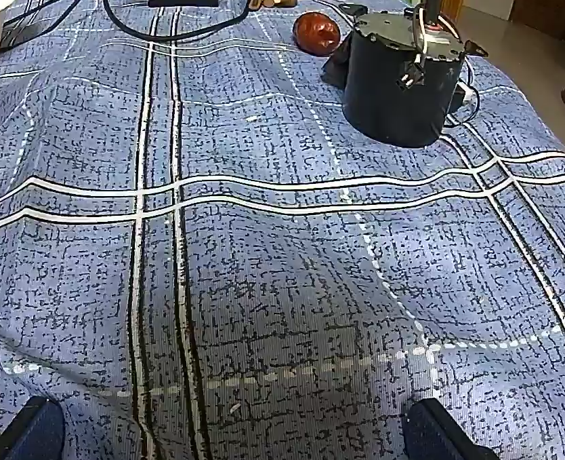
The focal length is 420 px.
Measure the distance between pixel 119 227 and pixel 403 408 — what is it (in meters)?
0.118

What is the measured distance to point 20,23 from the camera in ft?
1.077

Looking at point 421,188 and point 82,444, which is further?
point 421,188

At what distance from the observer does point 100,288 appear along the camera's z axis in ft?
0.424

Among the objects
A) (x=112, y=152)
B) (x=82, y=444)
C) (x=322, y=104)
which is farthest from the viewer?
(x=322, y=104)

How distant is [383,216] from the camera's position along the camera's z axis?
164mm

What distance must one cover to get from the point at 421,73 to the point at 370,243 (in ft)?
0.229

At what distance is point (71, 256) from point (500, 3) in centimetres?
455.3

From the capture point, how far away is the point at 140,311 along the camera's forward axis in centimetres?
12.4

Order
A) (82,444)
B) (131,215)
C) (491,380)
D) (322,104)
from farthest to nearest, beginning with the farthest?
(322,104)
(131,215)
(491,380)
(82,444)

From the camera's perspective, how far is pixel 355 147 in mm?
195

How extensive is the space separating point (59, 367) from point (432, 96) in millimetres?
187

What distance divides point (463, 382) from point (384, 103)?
0.130 metres

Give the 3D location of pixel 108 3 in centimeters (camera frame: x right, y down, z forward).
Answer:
(-15.4, -22.0, 32.6)

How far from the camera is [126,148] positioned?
179 mm

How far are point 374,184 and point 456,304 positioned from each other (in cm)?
6.5

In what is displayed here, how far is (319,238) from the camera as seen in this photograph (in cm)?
15.2

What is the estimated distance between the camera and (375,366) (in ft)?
0.379

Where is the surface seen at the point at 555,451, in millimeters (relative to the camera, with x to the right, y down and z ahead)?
(91, 66, 98)

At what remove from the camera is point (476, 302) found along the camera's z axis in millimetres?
139

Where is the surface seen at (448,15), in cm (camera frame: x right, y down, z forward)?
(35.2, -44.9, 73.8)

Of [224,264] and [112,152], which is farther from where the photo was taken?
[112,152]

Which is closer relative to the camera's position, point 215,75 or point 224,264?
point 224,264
